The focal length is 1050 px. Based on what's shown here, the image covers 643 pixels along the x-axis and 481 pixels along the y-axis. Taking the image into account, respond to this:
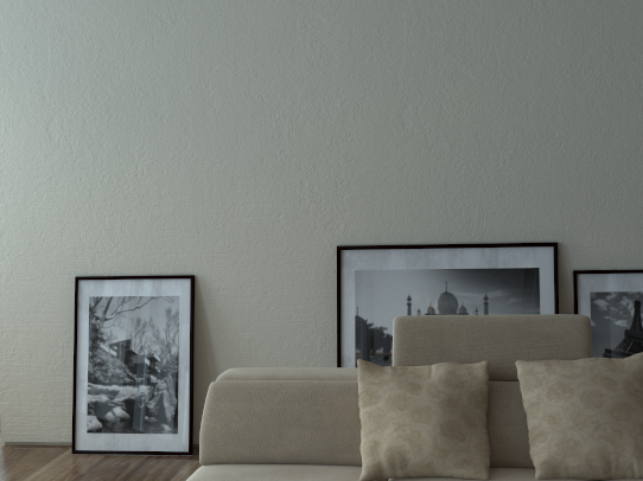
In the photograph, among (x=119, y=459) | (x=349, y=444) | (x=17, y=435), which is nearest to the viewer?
(x=349, y=444)

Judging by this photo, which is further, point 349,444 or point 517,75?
point 517,75

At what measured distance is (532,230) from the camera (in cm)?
559

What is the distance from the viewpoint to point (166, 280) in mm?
5916

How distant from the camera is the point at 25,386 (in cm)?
612

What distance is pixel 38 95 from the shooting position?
598 centimetres

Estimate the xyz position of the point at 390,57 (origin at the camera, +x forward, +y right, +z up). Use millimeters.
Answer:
(5654, 372, 980)

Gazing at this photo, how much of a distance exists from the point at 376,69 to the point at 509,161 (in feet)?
2.84

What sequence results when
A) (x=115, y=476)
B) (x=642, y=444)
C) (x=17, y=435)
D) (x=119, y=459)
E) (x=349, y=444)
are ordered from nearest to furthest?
1. (x=642, y=444)
2. (x=349, y=444)
3. (x=115, y=476)
4. (x=119, y=459)
5. (x=17, y=435)

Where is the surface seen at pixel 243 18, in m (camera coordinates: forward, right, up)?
(5.77, -0.42, 1.21)

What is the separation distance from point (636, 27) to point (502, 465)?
8.52ft

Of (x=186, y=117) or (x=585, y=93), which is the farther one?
(x=186, y=117)

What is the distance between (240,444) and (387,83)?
2326 mm

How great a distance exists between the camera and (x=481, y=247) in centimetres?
562

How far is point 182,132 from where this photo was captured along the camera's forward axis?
231 inches

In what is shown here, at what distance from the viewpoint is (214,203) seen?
19.2 ft

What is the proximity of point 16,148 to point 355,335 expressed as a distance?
221cm

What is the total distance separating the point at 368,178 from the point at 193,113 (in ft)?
3.40

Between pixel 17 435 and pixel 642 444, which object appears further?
pixel 17 435

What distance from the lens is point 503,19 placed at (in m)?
5.55

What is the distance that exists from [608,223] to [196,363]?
2387 mm

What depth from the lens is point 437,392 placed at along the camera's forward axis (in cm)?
400

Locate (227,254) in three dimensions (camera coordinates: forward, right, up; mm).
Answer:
(5871, -526, -77)
